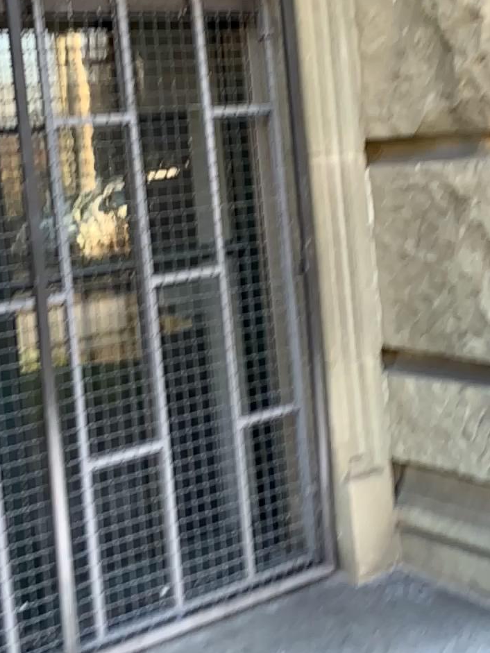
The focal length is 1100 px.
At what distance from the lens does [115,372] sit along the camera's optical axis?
244 cm

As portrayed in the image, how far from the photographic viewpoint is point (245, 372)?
2.64 meters

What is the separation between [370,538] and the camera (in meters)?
2.70

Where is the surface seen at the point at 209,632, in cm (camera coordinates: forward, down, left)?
(251, 67, 8)

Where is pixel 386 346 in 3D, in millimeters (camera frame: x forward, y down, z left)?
(2615, 46, -335)

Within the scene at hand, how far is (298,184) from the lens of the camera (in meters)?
2.61

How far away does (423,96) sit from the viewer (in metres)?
2.39

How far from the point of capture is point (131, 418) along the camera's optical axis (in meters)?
2.47

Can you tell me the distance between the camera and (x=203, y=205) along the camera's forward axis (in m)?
2.48

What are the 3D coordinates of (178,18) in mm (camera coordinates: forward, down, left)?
(2468, -704, 155)

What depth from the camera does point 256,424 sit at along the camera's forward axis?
8.80ft

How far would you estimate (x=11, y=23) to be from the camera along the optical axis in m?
2.20
